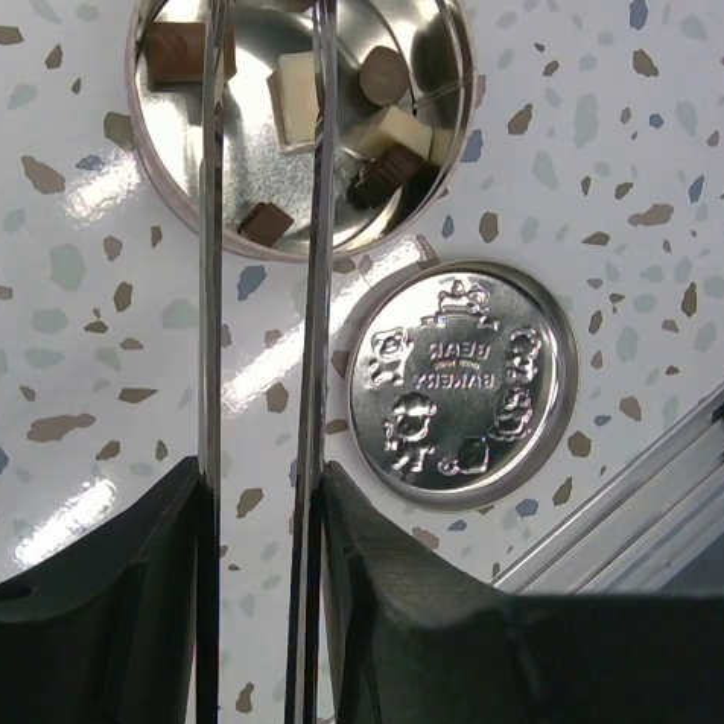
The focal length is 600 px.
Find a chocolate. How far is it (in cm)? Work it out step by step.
Location: (384, 75)
Edge pixels: (362, 66), (406, 88)
Size in the image = sqrt((406 - 362)^2 + (88 - 66)^2) = 49 px
True size: about 2.2 cm
Depth = focal length * true size / size in the image = 600 * 2.2 / 49 = 26.9 cm
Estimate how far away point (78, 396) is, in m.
0.281
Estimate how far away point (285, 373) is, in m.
0.303
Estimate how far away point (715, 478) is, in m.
0.385
